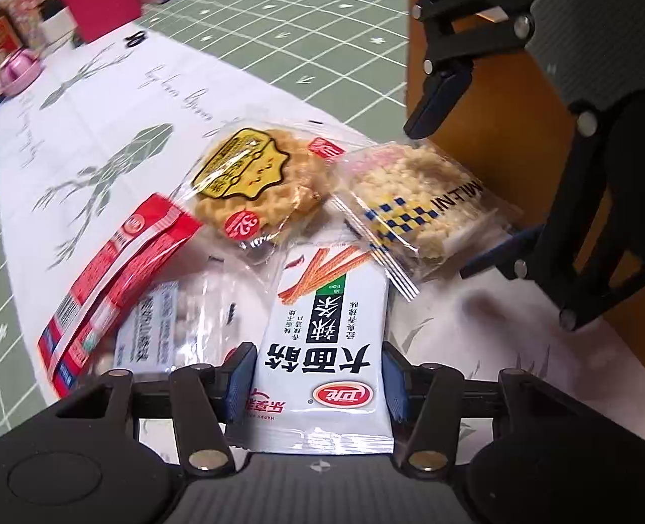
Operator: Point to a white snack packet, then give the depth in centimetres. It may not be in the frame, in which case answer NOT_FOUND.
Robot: 326,338, 15.3cm
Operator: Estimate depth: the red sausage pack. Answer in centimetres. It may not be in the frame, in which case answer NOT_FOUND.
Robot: 19.2cm.
